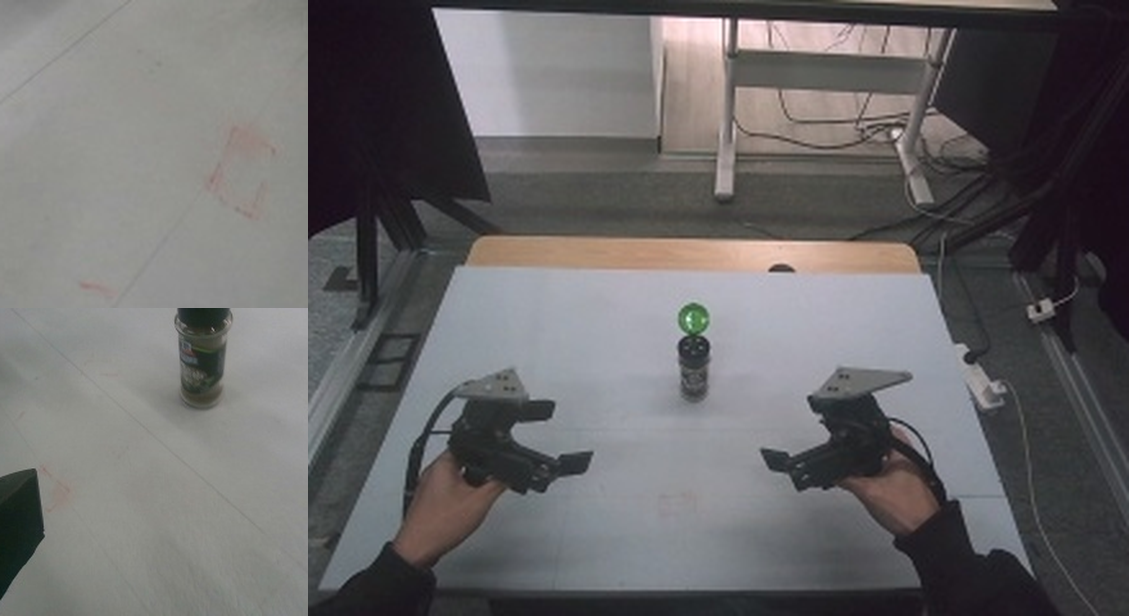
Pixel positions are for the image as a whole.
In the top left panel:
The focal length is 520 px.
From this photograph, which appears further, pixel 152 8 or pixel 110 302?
pixel 152 8

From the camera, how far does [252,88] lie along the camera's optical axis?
0.281 meters

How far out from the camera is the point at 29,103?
22.3cm

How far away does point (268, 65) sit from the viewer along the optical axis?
0.969 ft

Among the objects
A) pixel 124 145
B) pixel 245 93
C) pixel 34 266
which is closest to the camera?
pixel 34 266

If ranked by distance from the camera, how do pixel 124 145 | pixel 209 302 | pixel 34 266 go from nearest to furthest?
pixel 34 266, pixel 209 302, pixel 124 145

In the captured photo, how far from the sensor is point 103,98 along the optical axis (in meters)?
0.240

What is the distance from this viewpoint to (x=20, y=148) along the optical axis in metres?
0.210

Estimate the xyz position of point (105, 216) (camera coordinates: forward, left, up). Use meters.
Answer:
(0.210, 0.021, -0.026)

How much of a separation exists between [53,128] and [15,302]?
0.077 meters

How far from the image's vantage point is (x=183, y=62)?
0.892 ft

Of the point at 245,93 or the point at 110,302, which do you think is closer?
the point at 110,302

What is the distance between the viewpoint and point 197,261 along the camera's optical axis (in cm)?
21.6

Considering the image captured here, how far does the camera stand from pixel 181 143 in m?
0.244

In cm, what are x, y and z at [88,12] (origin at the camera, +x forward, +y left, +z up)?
(26.4, 3.4, 7.3)

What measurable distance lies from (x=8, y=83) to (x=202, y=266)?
11.5cm

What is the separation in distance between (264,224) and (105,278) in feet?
0.268

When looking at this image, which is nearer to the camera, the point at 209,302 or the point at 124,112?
the point at 209,302

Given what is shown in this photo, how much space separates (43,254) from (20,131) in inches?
2.17

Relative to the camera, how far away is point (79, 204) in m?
0.208

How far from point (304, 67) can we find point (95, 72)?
128 mm

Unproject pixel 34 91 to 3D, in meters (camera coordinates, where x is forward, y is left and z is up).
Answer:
(0.227, 0.054, 0.028)

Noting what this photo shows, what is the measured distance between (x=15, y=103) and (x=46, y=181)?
4.0 cm
